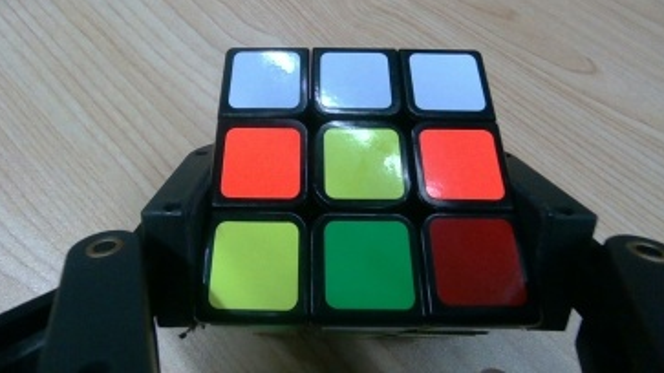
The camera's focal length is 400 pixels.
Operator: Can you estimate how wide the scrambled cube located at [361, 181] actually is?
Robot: 2.2 in
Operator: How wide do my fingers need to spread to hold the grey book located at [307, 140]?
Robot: Not in this picture
